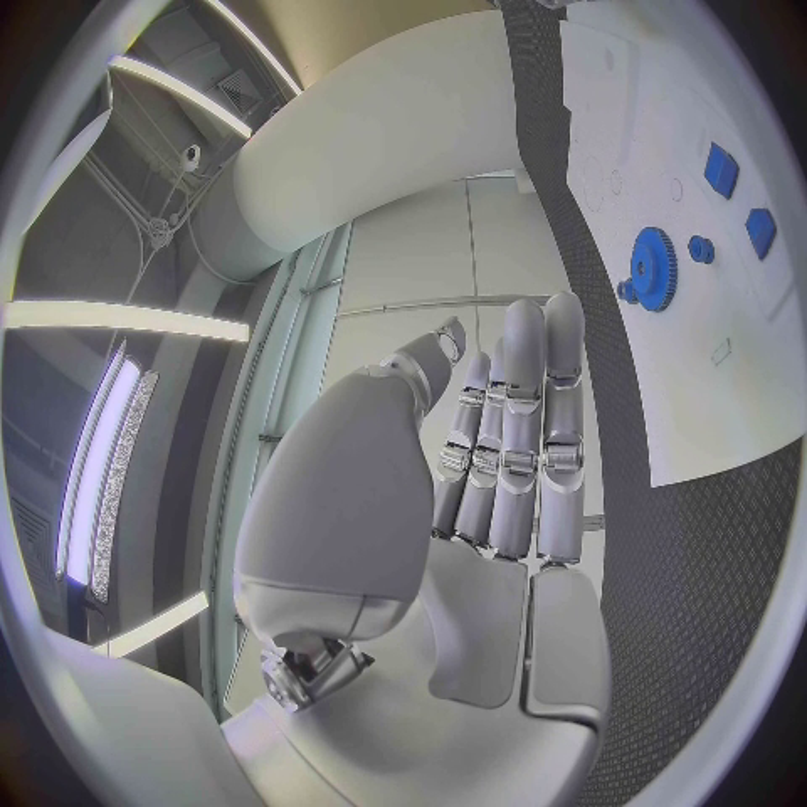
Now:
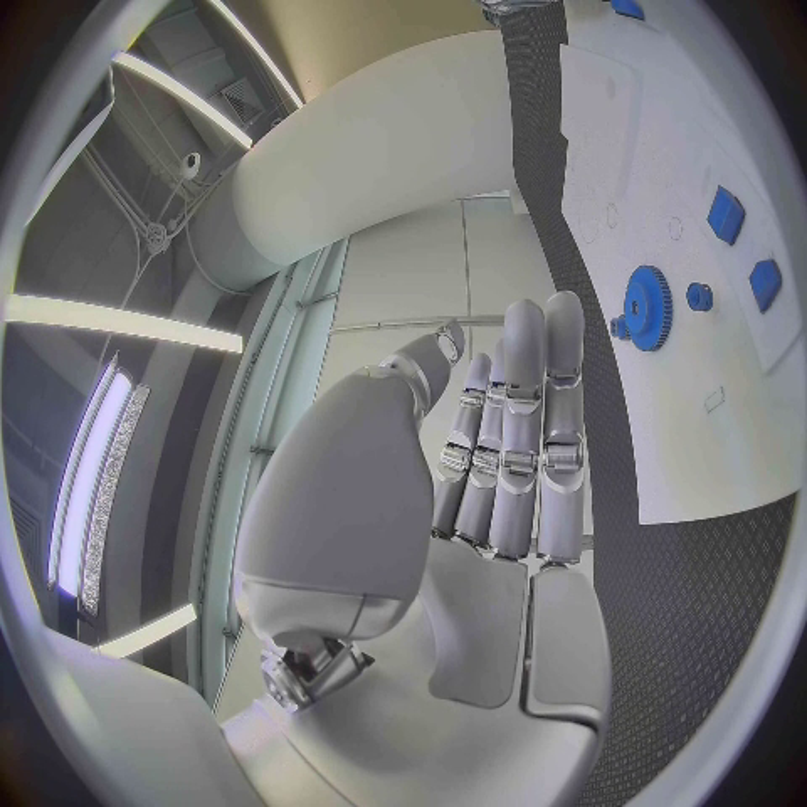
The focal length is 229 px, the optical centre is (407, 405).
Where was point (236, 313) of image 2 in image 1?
[241, 303]
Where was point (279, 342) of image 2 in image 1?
[285, 329]
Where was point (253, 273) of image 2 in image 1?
[256, 262]
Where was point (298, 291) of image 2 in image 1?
[302, 278]
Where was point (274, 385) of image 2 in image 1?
[281, 373]
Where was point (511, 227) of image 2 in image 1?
[516, 207]
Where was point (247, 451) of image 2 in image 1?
[256, 439]
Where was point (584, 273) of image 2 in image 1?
[590, 242]
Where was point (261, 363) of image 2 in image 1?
[268, 351]
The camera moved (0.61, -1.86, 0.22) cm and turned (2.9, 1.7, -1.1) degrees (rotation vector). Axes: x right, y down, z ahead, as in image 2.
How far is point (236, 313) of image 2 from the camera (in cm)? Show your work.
Same point in image 1: (241, 303)
Lens distortion: too large to triangulate
Estimated depth: about 169.5 cm
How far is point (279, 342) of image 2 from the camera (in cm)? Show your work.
Same point in image 1: (285, 329)
Lens distortion: too large to triangulate
Estimated depth: about 185.5 cm
